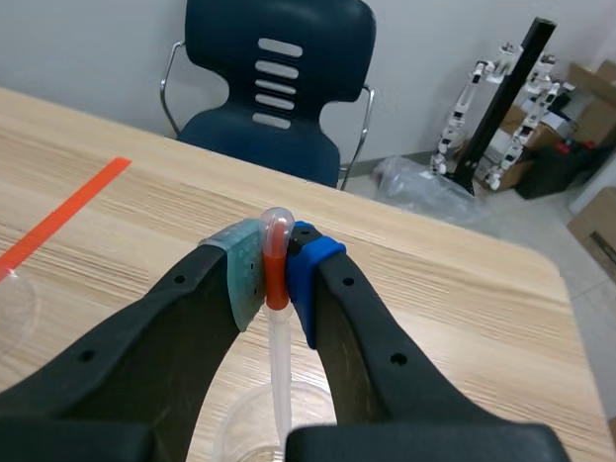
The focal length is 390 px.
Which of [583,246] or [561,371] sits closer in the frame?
[561,371]

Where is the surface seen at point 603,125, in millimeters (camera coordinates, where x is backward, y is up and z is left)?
(-1722, 483, -1350)

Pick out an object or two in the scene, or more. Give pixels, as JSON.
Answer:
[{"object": "dropper", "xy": [279, 372]}]

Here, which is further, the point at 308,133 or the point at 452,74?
the point at 452,74

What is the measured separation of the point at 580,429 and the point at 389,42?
1.226 m

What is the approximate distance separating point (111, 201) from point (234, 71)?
693 mm

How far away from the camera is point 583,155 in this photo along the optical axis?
5.734ft

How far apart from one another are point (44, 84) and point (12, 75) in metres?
0.066

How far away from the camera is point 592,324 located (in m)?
1.398

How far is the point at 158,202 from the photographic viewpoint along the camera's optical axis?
0.419m

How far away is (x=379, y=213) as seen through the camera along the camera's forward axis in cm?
46.9

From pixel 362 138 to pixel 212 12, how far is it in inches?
17.77

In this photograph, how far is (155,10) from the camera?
936 mm

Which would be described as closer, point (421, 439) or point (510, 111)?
point (421, 439)

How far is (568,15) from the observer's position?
1.415m

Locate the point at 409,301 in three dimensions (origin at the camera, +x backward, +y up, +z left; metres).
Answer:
(-0.385, -0.070, -0.101)

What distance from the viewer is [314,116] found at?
1.071 m

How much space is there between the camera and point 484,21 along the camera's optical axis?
51.47 inches
